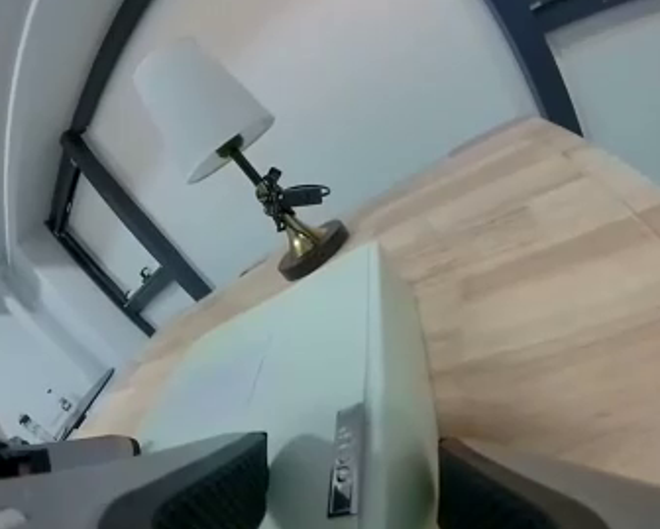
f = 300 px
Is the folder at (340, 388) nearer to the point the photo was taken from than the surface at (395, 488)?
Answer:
nope
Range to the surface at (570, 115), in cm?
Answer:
About 56.9 centimeters.
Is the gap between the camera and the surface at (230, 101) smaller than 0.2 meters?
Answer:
nope
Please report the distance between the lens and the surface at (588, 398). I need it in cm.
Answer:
Its depth is about 8.4 centimeters.
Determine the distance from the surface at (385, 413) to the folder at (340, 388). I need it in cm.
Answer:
I'd say 2.1 centimeters.
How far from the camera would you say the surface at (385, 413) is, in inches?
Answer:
The surface at (385, 413) sits about 3.6 inches away.
